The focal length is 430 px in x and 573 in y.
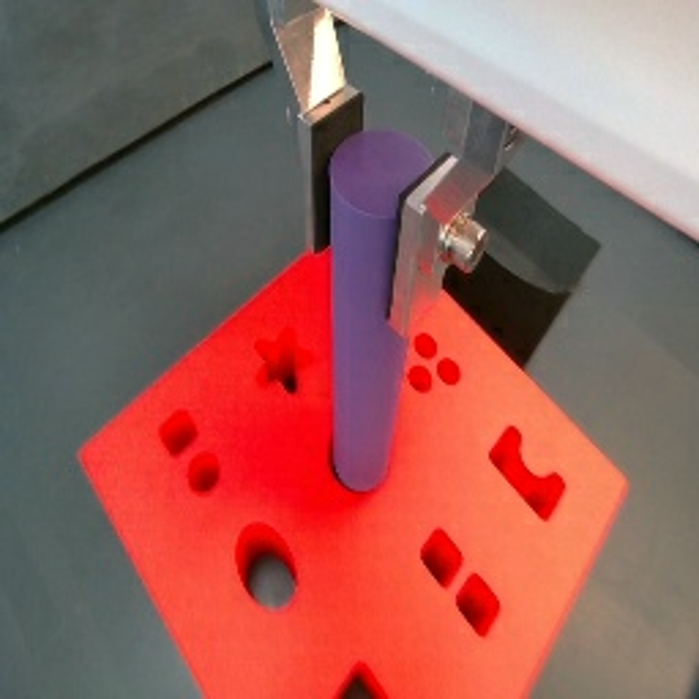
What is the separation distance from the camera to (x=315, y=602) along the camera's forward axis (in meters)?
0.213

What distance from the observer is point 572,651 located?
0.258 metres

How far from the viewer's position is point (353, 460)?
216mm

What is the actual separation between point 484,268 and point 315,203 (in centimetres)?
21.6

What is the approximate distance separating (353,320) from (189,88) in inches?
14.47

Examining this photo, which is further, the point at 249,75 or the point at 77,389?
the point at 249,75

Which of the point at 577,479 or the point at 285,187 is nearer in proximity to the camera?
the point at 577,479

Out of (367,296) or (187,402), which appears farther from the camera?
(187,402)

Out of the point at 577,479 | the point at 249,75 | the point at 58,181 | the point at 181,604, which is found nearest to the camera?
the point at 181,604

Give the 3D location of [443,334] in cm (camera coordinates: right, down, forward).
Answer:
(6.8, -0.9, 28.7)

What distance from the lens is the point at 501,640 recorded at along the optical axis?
0.697 ft

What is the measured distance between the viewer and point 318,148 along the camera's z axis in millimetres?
128

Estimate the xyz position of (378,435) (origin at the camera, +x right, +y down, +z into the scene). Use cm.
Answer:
(1.7, 2.9, 20.1)

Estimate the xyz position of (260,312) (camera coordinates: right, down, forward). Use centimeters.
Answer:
(-5.3, -2.0, 28.3)

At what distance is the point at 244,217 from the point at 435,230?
0.986 feet

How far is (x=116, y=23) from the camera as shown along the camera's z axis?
38.2cm

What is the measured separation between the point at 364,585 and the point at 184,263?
0.806 ft

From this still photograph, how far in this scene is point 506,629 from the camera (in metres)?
0.215

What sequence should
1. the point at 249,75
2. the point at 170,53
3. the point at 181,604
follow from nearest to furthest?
the point at 181,604 → the point at 170,53 → the point at 249,75

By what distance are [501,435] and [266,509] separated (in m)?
0.143

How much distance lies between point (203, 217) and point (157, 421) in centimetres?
17.9

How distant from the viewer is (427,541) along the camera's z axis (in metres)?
0.239

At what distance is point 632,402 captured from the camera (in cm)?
33.4
